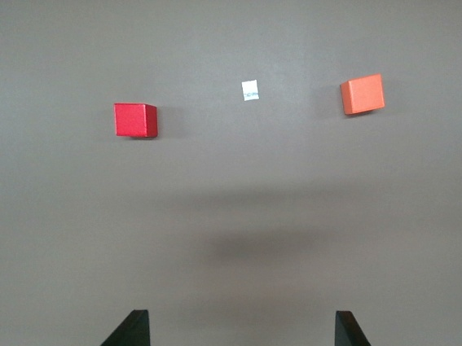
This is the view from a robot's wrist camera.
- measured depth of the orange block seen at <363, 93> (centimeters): 46.8
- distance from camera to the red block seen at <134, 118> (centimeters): 47.7
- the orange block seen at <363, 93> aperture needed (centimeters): 5.9
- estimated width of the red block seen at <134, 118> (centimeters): 6.1
